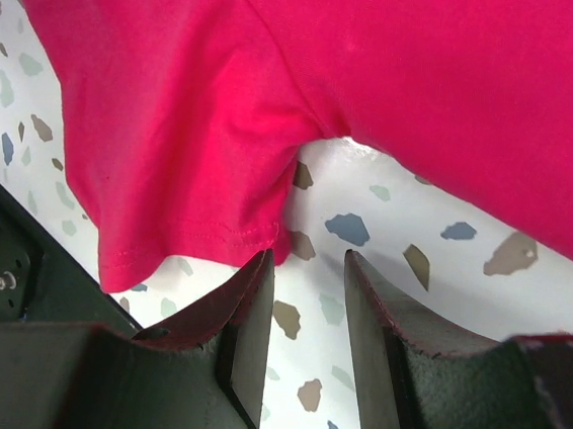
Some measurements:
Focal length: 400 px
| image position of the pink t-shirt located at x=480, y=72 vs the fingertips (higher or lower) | Higher |
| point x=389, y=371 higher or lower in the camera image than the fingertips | Lower |
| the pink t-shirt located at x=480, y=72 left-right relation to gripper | Right |
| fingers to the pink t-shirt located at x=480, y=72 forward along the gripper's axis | 0.030 metres |
